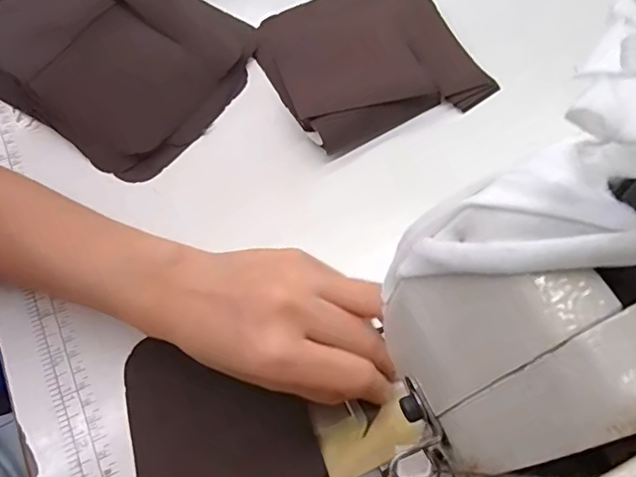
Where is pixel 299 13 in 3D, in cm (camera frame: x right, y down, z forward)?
(-1.6, -18.0, 41.9)

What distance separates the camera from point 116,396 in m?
0.286

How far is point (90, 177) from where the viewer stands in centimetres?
34.9

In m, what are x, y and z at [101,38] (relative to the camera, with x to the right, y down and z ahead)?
(-0.154, -0.142, 0.356)

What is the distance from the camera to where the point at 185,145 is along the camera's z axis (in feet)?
1.180

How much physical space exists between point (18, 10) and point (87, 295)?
10.92 inches

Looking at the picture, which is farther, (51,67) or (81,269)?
(51,67)

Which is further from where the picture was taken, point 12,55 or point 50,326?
point 12,55

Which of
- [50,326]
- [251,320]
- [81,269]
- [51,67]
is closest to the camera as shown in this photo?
[251,320]

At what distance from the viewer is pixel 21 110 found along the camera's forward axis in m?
0.364

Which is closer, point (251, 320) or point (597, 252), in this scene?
point (597, 252)

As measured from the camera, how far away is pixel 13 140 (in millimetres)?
358

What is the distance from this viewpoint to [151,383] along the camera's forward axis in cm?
28.6

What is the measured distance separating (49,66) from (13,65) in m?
0.030

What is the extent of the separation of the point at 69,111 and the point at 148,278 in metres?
0.172

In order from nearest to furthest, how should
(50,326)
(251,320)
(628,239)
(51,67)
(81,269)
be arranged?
(628,239) → (251,320) → (81,269) → (50,326) → (51,67)

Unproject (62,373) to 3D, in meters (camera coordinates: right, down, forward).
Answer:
(-0.146, 0.077, 0.289)

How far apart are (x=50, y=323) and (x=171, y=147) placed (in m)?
0.140

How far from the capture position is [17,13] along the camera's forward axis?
393 millimetres

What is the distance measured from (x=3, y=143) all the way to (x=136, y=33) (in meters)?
0.126

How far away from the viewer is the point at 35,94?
34.5 centimetres

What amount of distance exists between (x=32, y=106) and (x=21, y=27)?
2.82 inches

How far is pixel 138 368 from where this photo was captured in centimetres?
29.1
